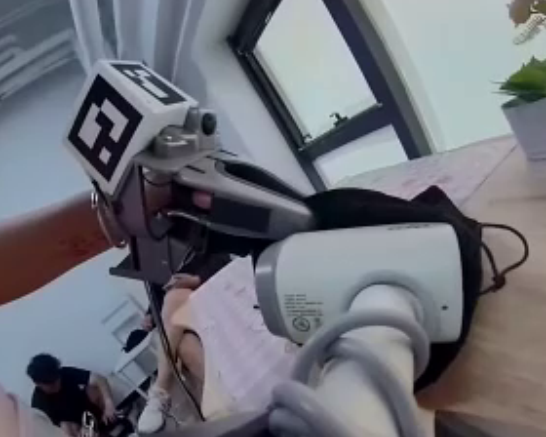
[INFO] the hair dryer at x=357, y=281 z distance from camera: 4.8 inches
[INFO] pixel x=449, y=65 z distance from camera: 36.5 inches
[INFO] pixel x=307, y=10 z distance from camera: 51.9 inches
